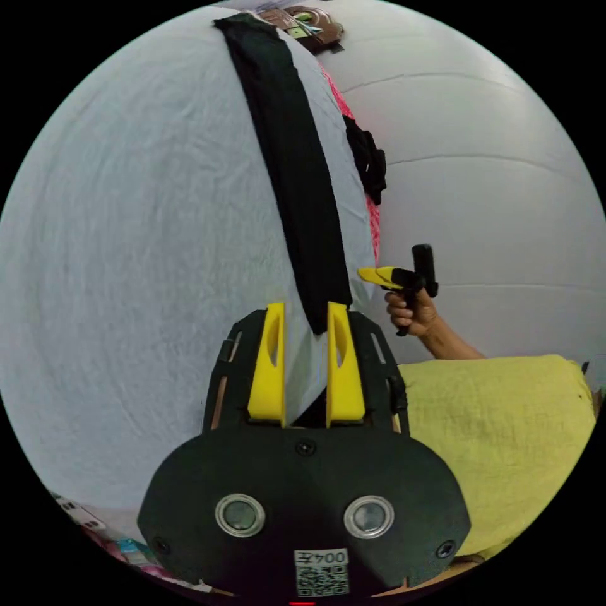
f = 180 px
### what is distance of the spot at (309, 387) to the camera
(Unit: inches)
Approximately 10.8 inches

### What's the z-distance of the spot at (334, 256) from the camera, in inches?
Approximately 12.1 inches

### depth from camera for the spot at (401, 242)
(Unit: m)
Approximately 0.839 metres

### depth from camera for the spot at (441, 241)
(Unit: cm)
Approximately 70.7 centimetres

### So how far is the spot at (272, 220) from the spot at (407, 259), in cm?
Approximately 88.7 centimetres

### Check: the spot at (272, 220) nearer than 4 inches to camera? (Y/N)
N

